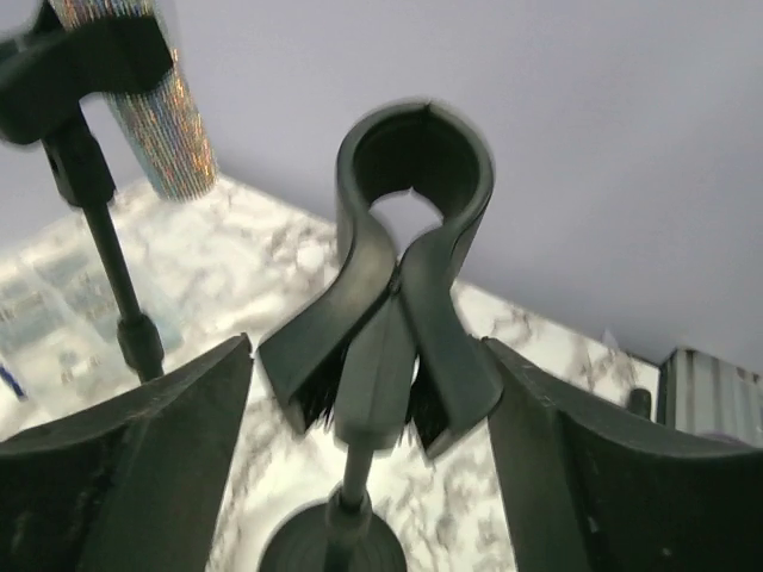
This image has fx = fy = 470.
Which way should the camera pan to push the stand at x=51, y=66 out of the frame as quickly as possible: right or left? right
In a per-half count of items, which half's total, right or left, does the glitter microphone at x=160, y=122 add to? left
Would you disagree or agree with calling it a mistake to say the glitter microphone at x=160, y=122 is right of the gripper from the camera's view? agree
